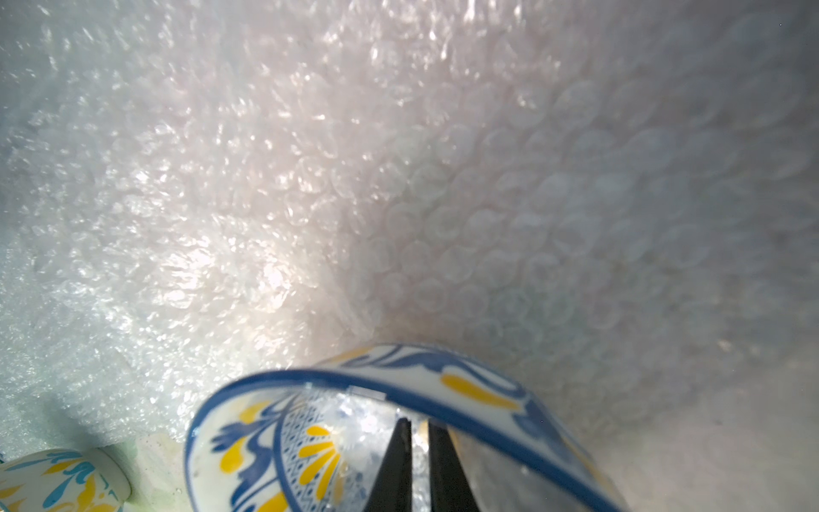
Please estimate the fingertips' distance from the blue-rimmed ceramic bowl at column 288, row 438. Answer: 5.2 cm
